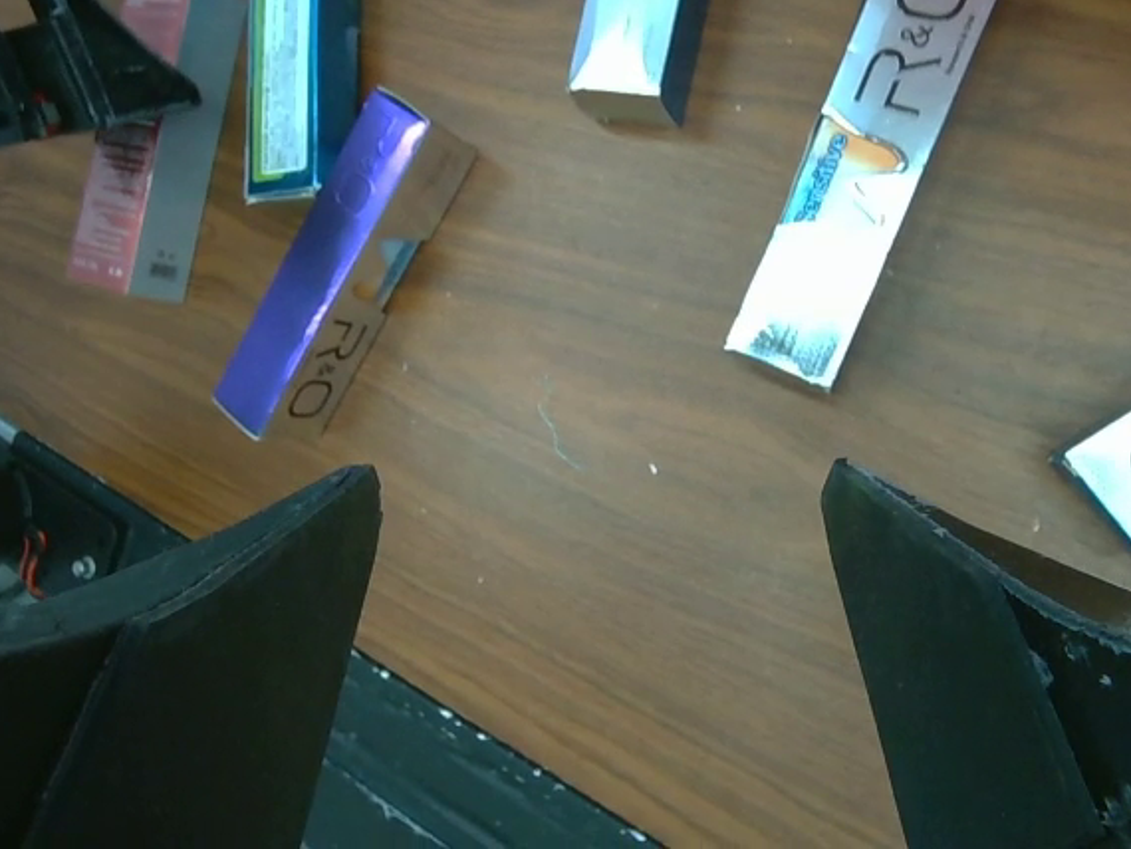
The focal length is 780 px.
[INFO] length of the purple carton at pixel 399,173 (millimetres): 183
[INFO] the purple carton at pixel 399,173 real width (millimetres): 53
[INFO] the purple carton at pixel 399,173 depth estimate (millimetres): 379
